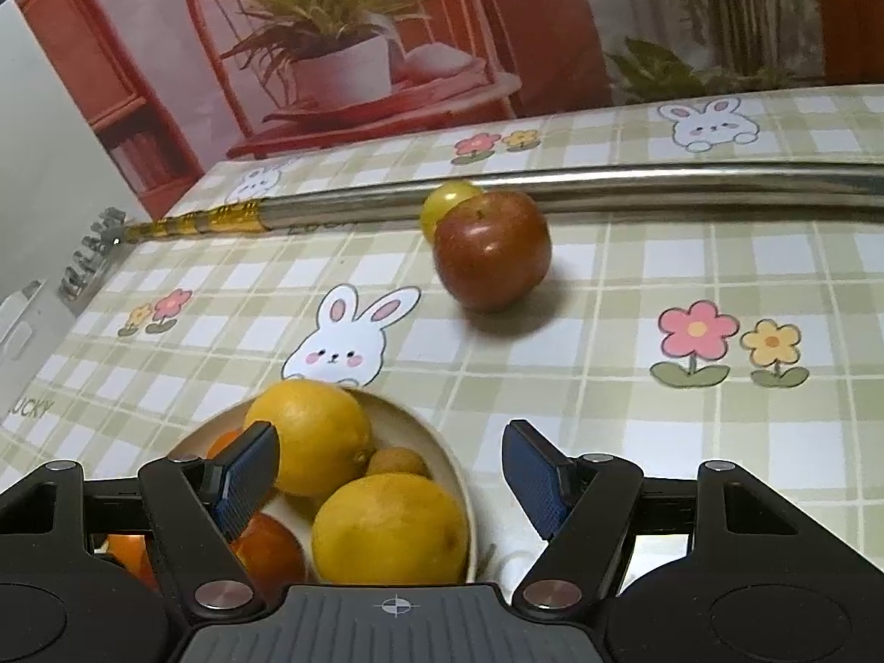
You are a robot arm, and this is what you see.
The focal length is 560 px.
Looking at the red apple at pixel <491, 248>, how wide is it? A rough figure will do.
roughly 6 centimeters
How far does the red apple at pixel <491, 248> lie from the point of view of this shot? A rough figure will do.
Approximately 28 centimeters.
